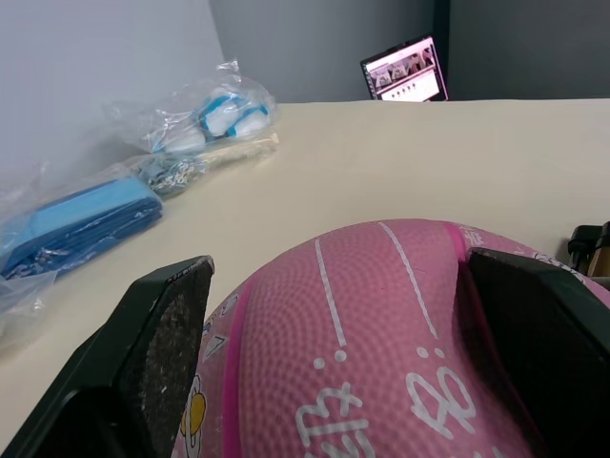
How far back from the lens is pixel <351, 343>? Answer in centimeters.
around 7.5 cm
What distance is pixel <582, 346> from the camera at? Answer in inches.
around 2.4 in
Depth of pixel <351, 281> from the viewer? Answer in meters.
around 0.088 m
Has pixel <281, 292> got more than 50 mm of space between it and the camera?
yes
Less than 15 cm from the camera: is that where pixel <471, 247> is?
yes
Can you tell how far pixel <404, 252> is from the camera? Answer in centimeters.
around 9.8 cm
